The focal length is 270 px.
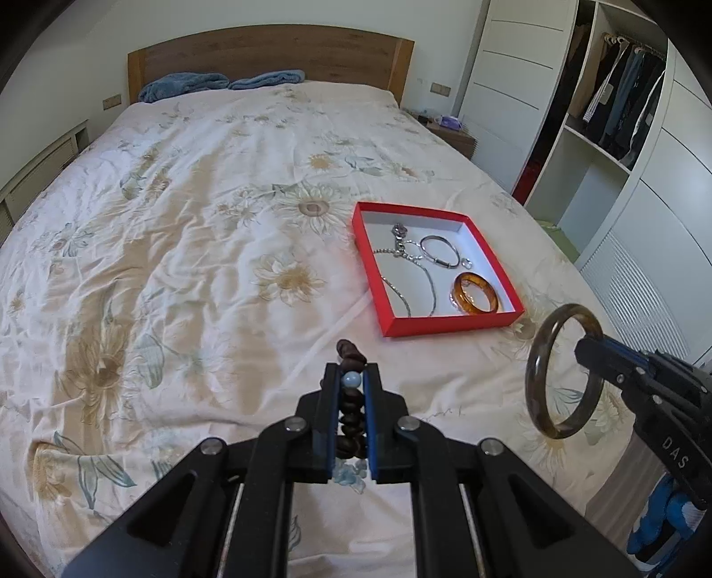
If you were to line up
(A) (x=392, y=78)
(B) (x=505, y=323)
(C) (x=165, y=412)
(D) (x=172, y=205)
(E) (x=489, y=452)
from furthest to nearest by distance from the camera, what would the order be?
(A) (x=392, y=78) > (D) (x=172, y=205) > (B) (x=505, y=323) > (C) (x=165, y=412) > (E) (x=489, y=452)

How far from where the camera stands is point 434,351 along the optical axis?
29.4 centimetres

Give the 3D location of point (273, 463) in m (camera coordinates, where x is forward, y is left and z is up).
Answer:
(0.059, 0.020, -0.042)

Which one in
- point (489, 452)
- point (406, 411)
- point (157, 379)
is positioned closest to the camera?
point (489, 452)

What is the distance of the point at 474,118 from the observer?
1.488m

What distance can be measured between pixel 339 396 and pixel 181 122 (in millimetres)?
1160

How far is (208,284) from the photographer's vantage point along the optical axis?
1.014 feet

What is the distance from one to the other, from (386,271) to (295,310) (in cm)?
13.2

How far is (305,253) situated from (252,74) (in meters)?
1.550

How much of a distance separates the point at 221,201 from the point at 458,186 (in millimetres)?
515

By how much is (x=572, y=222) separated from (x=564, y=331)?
5.609 feet

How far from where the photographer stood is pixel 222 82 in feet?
3.240

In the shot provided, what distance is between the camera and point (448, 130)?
1.516 meters

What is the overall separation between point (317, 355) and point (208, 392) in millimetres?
117

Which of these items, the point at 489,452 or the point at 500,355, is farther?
the point at 500,355

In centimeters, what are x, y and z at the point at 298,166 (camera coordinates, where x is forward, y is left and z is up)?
(52.5, 11.5, 28.4)

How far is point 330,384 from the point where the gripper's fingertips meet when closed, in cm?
3.1

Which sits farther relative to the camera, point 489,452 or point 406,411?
point 406,411

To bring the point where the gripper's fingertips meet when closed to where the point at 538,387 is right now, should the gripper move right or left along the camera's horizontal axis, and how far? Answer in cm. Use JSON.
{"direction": "right", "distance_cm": 8.5}

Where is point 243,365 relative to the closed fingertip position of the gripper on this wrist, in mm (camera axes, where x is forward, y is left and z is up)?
(118, 107, -30)

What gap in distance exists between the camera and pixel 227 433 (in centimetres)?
19.7

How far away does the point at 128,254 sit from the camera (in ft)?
0.959

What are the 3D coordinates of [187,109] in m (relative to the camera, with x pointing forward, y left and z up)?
(0.850, 0.757, 0.873)

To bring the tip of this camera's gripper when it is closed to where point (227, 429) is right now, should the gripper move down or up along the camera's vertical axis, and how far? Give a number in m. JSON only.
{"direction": "down", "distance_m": 0.077}

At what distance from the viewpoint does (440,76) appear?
4.690ft

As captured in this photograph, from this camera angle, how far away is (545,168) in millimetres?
1142

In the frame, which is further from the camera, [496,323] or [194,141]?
[194,141]
